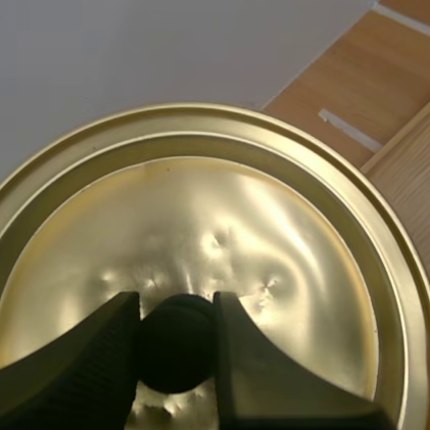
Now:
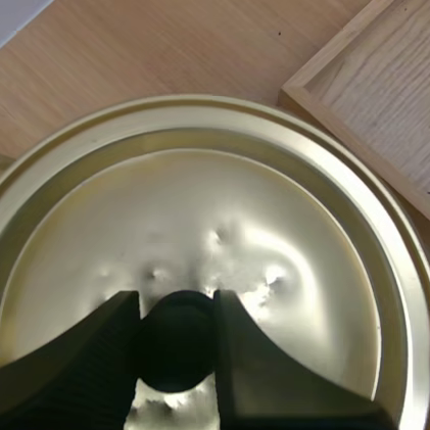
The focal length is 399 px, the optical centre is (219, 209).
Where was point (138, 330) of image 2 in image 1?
on the gripper
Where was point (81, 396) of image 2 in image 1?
on the gripper
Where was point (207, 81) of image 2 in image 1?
hidden
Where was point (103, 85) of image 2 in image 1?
hidden
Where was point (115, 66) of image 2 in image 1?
hidden
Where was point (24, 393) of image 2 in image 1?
on the gripper
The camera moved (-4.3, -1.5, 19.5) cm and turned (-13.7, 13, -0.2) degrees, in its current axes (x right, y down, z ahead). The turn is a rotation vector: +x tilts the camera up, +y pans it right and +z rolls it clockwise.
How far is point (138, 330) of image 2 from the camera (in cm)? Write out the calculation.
In image 1: it moves with the camera, so can't triangulate
Depth by eye ≈ 12.2 cm
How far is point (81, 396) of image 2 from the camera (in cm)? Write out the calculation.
In image 1: it moves with the camera, so can't triangulate
Depth by eye ≈ 8.2 cm
